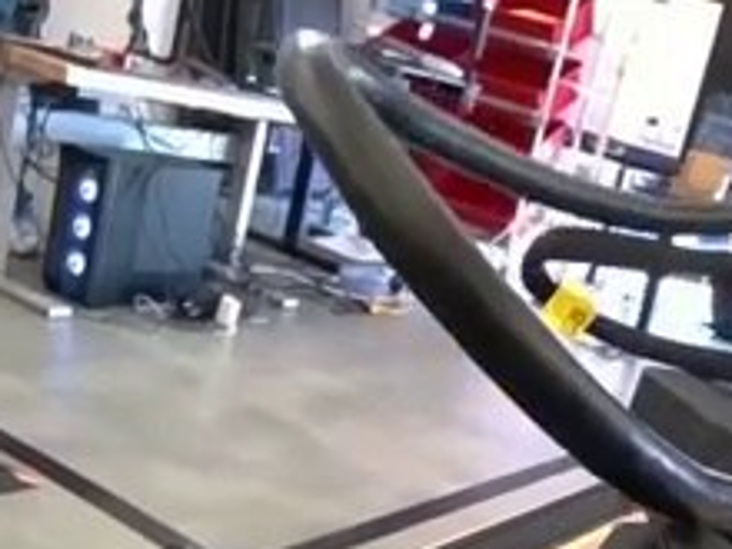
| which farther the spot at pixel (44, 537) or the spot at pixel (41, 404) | the spot at pixel (41, 404) |
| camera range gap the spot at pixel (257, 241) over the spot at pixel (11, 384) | 2.1 m |
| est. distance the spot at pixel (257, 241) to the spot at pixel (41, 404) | 2.3 m |
